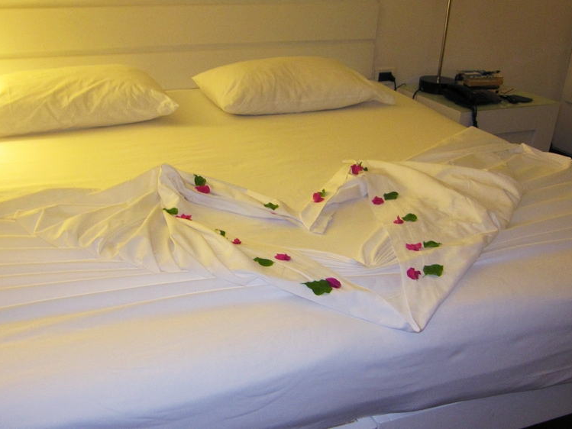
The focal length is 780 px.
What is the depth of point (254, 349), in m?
1.454
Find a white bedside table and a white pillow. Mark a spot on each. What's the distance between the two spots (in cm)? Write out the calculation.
White bedside table: pixel (501, 117), depth ≈ 264.6 cm
White pillow: pixel (62, 101), depth ≈ 219.1 cm
Gap across the image ≈ 138.4 cm
Depth gap = 264.6 - 219.1 = 45.5 cm
Distance = √(gap across the image² + depth gap²) = √(138.4² + 45.5²) = 145.7 cm
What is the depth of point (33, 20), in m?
2.410
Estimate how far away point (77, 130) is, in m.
2.236
